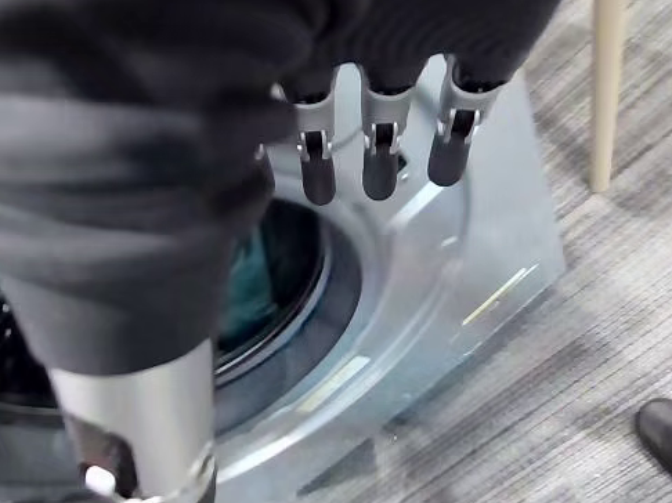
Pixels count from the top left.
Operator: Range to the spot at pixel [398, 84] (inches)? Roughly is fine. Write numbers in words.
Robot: four inches
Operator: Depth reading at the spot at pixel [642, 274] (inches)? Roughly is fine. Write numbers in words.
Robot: twenty-two inches
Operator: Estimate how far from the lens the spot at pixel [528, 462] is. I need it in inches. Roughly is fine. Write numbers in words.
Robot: twenty-one inches
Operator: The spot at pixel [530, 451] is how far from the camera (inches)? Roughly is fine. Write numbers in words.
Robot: twenty-one inches
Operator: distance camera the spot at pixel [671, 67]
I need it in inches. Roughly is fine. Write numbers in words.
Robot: twenty-four inches
